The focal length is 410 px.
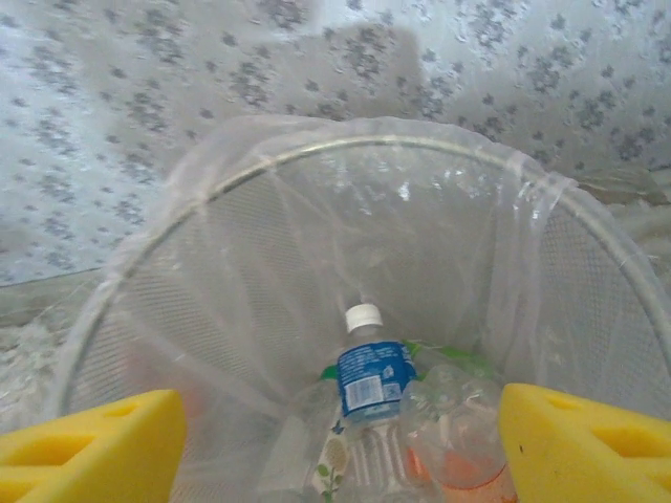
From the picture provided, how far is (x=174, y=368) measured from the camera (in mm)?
244

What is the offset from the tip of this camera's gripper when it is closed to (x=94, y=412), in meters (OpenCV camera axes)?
(-0.048, -0.004, -0.015)

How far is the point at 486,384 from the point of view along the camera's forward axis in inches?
9.44

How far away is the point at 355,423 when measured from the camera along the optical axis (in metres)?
0.314

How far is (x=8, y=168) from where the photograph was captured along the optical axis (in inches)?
18.85

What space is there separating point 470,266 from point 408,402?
101 mm

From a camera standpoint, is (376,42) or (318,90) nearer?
(376,42)

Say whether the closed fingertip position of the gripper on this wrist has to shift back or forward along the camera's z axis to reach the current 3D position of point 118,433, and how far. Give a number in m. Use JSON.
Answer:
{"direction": "back", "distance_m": 0.023}

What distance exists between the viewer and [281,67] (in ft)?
1.284

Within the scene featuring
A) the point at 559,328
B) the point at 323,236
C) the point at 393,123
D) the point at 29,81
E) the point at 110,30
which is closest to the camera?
the point at 559,328

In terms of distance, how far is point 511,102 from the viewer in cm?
43.0

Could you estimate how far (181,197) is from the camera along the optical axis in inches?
9.26

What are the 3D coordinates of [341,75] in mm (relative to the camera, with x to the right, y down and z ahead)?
(4, -173, 400)

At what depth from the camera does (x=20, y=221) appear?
55.4 centimetres

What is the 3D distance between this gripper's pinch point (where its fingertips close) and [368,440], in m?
0.238

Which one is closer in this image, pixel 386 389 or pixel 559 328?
pixel 559 328

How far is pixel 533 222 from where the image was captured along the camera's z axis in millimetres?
201

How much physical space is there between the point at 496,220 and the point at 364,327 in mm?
163

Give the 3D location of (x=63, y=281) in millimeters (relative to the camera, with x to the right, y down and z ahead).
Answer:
(-438, 47, 650)

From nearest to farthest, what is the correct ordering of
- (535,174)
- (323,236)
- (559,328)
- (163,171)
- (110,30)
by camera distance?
(535,174)
(559,328)
(323,236)
(110,30)
(163,171)

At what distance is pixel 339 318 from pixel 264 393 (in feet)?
0.298

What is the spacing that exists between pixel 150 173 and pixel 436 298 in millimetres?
367

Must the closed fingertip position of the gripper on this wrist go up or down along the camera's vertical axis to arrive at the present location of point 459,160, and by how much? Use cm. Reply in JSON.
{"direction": "up", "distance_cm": 8.4}

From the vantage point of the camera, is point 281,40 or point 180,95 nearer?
point 281,40

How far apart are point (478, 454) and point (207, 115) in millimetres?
394

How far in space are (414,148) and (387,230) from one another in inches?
3.03

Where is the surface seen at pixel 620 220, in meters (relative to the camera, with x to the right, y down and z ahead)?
(0.332, -0.037, 0.475)
